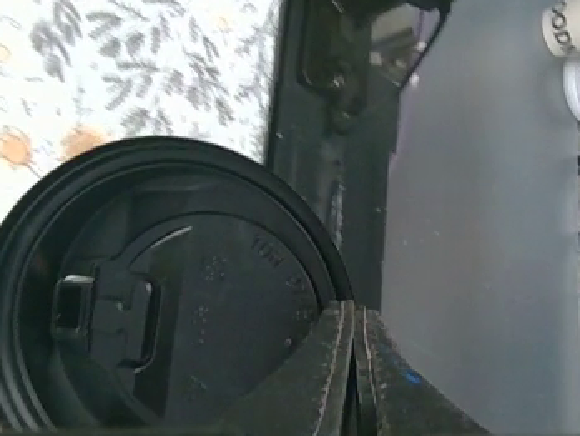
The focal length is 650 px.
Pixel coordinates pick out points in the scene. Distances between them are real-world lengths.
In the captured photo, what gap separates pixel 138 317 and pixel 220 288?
0.88 inches

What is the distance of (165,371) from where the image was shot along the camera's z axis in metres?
0.164

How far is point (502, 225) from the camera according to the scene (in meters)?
0.662

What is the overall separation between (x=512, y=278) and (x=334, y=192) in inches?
10.74

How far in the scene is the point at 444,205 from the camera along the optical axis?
1.946ft

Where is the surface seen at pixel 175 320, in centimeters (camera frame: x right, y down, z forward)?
(-2.8, 2.5, 16.5)

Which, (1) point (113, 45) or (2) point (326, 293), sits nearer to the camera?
(2) point (326, 293)

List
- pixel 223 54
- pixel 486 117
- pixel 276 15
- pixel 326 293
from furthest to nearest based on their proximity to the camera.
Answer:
pixel 486 117, pixel 276 15, pixel 223 54, pixel 326 293

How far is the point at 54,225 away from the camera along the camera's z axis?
6.53 inches

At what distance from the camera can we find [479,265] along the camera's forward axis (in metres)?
0.618

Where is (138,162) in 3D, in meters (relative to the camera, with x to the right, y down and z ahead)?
(-0.036, -0.013, 0.162)

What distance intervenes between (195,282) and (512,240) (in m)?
0.570

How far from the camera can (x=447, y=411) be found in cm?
8.4

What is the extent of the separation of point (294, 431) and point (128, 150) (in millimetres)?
101

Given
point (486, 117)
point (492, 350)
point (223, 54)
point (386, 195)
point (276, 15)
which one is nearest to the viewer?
point (223, 54)

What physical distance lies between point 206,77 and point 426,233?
0.797ft

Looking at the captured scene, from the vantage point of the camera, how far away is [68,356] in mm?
169

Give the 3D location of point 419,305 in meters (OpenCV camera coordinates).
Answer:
(0.110, 0.074, 0.542)

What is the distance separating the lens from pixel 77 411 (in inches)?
6.47

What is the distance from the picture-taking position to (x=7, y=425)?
161 millimetres

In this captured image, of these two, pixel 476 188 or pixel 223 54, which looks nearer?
pixel 223 54

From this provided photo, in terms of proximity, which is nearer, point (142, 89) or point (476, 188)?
point (142, 89)

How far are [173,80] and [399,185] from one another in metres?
0.222
